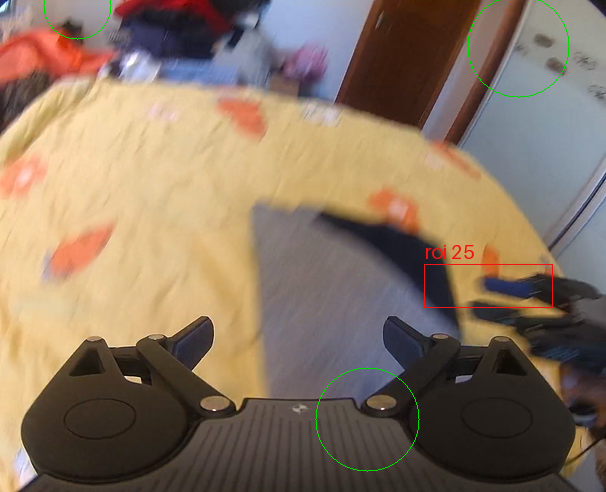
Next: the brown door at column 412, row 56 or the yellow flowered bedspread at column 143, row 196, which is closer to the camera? yellow flowered bedspread
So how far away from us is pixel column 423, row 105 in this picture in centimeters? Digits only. 217.9
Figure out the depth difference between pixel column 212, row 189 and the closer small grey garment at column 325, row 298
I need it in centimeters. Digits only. 6.6
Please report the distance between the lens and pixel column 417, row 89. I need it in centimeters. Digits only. 206.3
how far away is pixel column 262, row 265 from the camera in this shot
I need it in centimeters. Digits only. 28.0
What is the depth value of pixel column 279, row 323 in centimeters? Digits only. 24.6
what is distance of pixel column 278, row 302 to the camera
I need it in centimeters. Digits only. 25.9
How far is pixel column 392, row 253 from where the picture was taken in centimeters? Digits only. 30.1
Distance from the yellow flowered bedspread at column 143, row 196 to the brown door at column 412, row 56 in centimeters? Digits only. 249.1
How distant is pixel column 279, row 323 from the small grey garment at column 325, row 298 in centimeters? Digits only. 5.5
